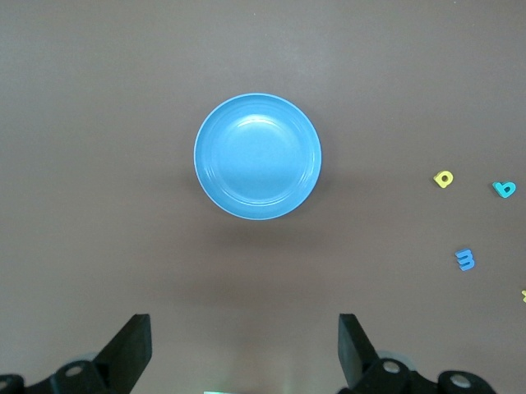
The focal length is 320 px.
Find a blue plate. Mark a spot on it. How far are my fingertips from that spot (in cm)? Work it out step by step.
Where the fingertips would meet: at (245, 320), depth ≈ 16.4 cm
Blue plate: at (258, 149), depth ≈ 50.6 cm
Forward = object depth - fingertip depth = 50.6 - 16.4 = 34.2 cm
Right of the fingertips ≈ -0.1 cm
Down from the fingertips ≈ -14.3 cm
Total distance = √(forward² + right² + down²) = √(34.2² + (-0.1)² + (-14.3)²) = 37.1 cm
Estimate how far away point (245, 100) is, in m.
0.478
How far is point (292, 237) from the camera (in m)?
0.550
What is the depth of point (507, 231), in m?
0.539
